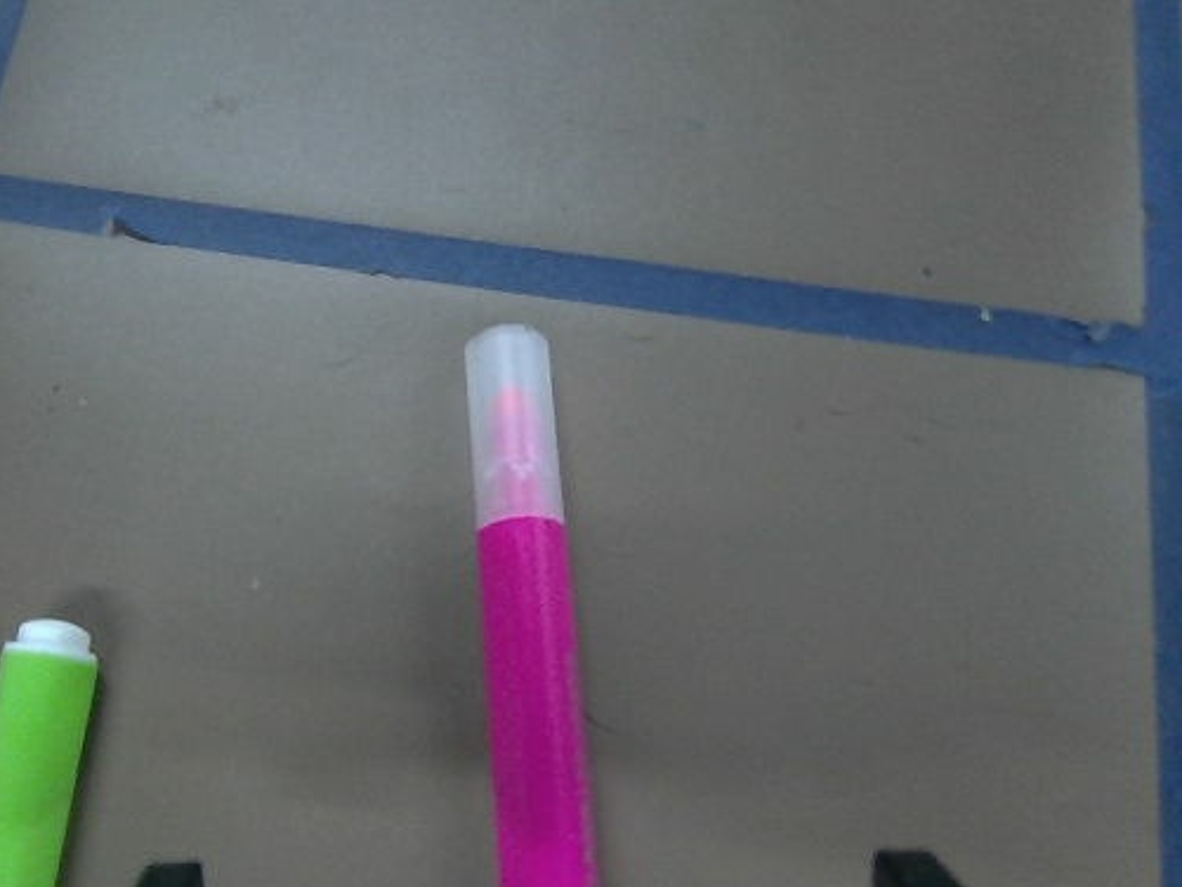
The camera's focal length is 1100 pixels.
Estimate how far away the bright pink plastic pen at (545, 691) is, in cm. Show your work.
Physical size: about 1.5 cm
Endpoints: (488, 695), (580, 689)
Size in pixels = sqrt((580 - 488)^2 + (695 - 689)^2) = 92 px
Distance from the camera = focal length * physical size / size in pixels = 1100 * 1.5 / 92 = 17.9 cm
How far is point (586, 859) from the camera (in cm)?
17.2
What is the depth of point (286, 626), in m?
0.193
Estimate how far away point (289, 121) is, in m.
0.222
